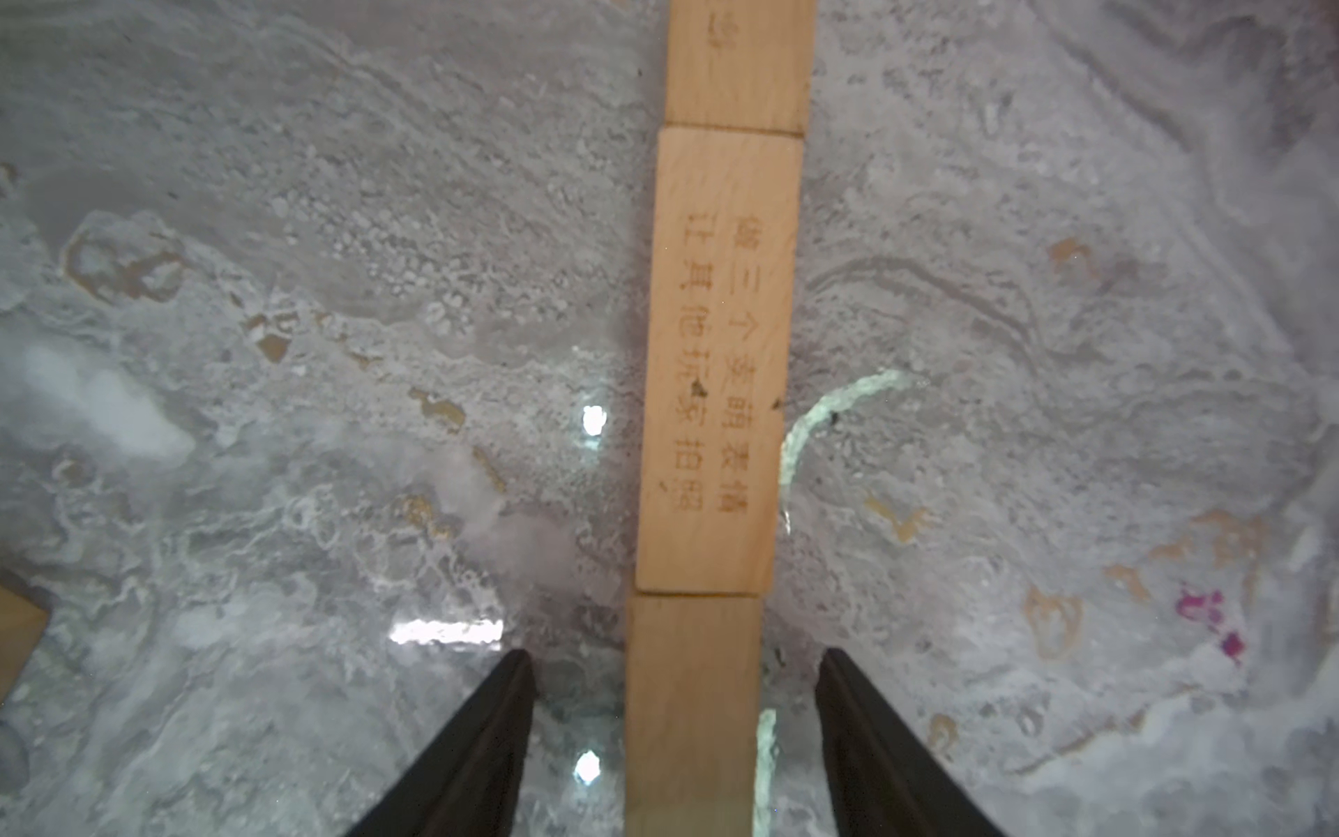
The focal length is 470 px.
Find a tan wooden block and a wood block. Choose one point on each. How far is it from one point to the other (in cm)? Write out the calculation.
Tan wooden block: at (741, 44), depth ≈ 7.7 cm
Wood block: at (727, 178), depth ≈ 7.9 cm
Offset across the image ≈ 2.0 cm
Depth offset = 7.9 - 7.7 = 0.2 cm
Straight-line distance = sqrt(offset across the image^2 + depth offset^2) = sqrt(2.0^2 + 0.2^2) = 2.0 cm
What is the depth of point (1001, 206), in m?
0.096
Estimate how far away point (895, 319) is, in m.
0.097
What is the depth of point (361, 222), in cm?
9.0
